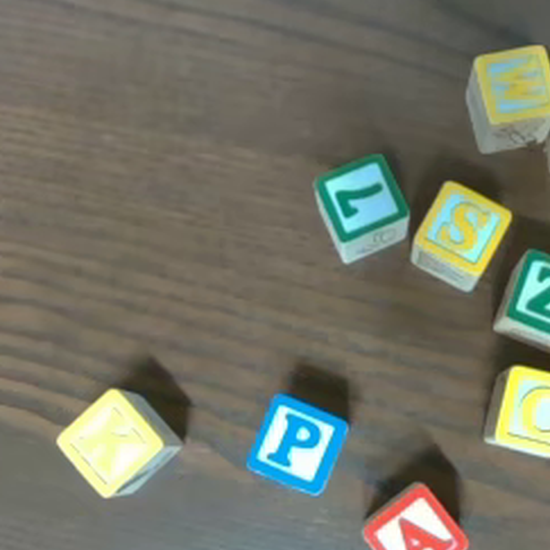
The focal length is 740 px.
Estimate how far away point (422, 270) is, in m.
0.318
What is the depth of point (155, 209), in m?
0.322
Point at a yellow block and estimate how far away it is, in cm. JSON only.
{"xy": [512, 73], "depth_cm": 29.9}
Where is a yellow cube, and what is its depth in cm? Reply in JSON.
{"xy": [467, 220], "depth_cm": 29.0}
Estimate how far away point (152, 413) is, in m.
0.300
